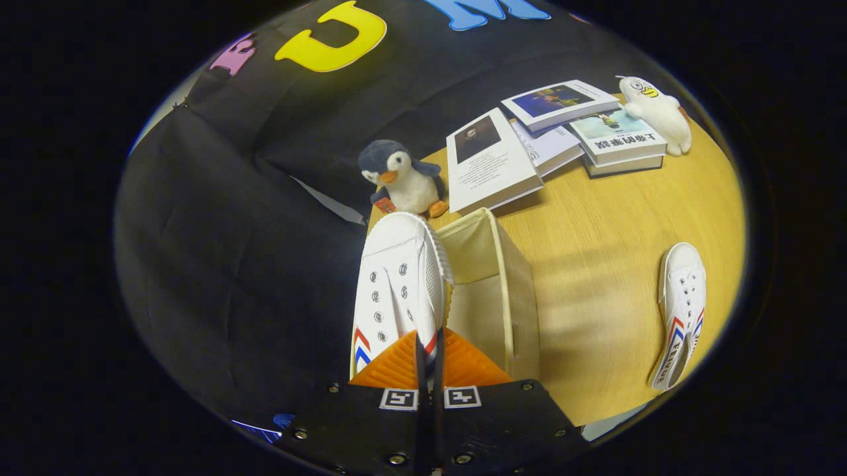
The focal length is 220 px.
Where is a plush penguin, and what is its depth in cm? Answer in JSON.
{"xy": [402, 178], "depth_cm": 40.9}
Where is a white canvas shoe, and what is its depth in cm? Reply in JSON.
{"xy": [396, 283], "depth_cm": 14.4}
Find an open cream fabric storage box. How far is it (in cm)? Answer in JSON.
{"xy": [493, 291], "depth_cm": 33.2}
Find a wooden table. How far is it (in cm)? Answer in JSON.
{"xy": [595, 231], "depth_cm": 26.6}
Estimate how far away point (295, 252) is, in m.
0.77
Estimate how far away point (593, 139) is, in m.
0.24
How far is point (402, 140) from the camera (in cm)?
67.4
